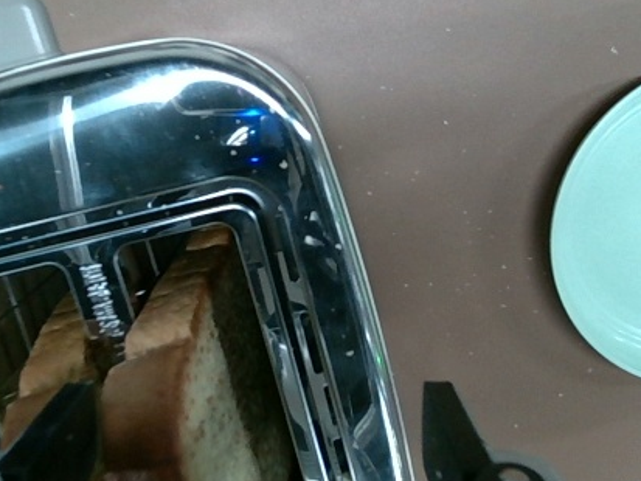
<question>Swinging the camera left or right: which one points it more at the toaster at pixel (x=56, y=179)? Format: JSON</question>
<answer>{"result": "left"}</answer>
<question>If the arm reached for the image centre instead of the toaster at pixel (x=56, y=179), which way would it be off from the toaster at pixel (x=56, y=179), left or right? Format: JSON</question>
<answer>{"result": "right"}</answer>
